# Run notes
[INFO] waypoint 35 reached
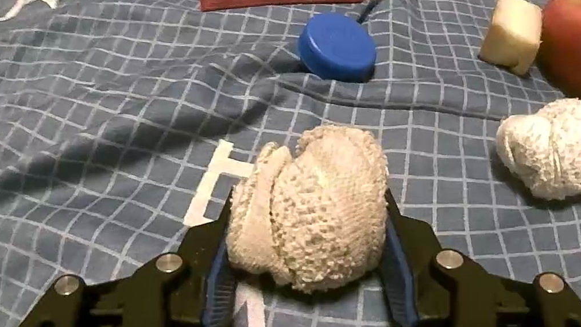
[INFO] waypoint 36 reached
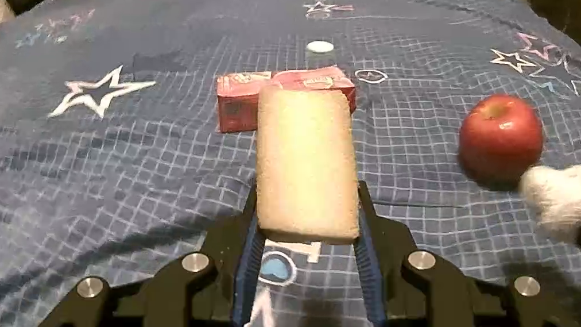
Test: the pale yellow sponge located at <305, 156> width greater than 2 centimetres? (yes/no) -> yes
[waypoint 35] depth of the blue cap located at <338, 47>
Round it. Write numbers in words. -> seventeen centimetres
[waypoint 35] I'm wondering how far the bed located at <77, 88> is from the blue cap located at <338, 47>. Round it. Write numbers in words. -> fourteen centimetres
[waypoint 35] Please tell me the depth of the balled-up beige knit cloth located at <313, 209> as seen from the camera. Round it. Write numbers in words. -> eight centimetres
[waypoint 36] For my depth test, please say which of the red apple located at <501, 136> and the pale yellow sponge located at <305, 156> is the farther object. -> the red apple
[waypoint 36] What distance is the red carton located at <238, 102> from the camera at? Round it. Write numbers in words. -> thirty-one centimetres
